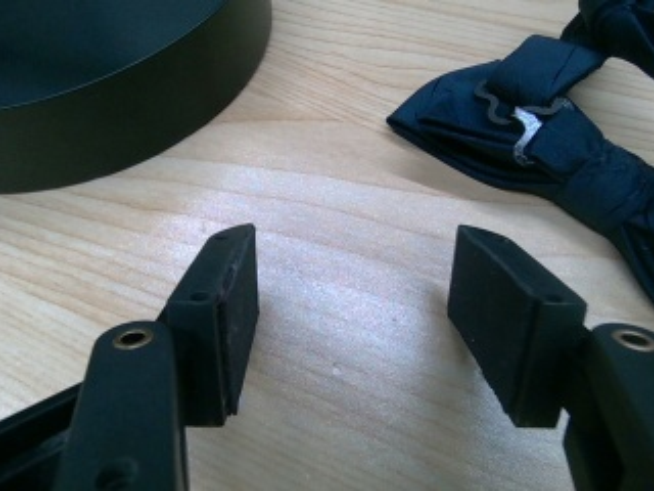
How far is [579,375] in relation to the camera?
0.066m

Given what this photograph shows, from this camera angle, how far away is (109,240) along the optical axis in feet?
0.384

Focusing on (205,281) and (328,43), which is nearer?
(205,281)

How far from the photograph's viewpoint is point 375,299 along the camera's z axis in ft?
0.361

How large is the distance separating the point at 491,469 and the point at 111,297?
9.5 cm

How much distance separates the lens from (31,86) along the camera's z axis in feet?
0.468

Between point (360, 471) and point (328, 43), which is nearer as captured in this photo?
point (360, 471)

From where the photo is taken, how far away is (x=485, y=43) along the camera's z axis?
16.0 centimetres

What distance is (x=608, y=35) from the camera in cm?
11.7

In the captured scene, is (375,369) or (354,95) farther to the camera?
(354,95)

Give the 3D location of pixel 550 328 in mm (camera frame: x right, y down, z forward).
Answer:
(34, 12, 67)

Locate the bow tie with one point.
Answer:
(591, 144)

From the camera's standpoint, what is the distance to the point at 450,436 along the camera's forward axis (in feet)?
0.312

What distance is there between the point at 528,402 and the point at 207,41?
0.368 ft

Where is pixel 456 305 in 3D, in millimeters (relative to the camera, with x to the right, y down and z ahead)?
(29, 14, 102)

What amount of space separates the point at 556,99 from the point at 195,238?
101mm

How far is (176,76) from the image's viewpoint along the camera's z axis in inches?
4.56

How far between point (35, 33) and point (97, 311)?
11.5 centimetres
